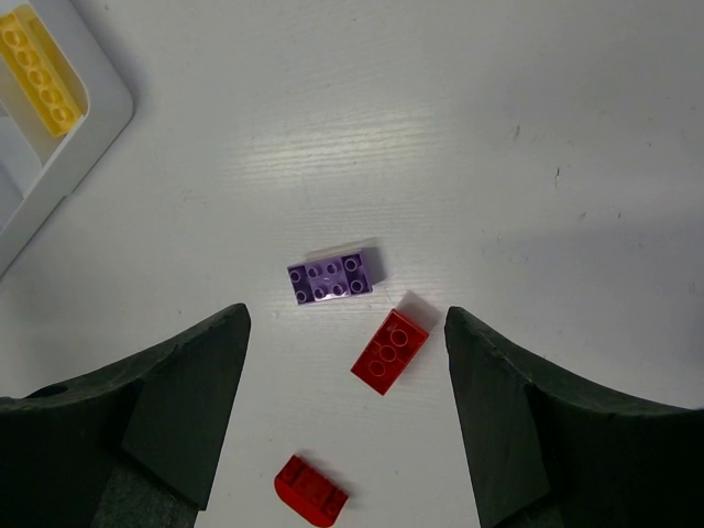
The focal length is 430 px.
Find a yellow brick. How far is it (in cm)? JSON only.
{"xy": [43, 68], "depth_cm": 36.3}
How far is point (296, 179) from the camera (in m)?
0.332
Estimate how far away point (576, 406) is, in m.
0.064
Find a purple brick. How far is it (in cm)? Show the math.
Position in the image: (330, 275)
Opposite edges: (326, 258), (334, 298)
Size in pixels = sqrt((334 - 326)**2 + (298 - 258)**2) = 41 px
Actual size ~ 3.1 cm
Depth = focal length * actual size / size in pixels = 430 * 3.1 / 41 = 32.5 cm
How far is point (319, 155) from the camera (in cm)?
32.0
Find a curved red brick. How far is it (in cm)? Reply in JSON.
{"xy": [311, 490], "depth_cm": 38.0}
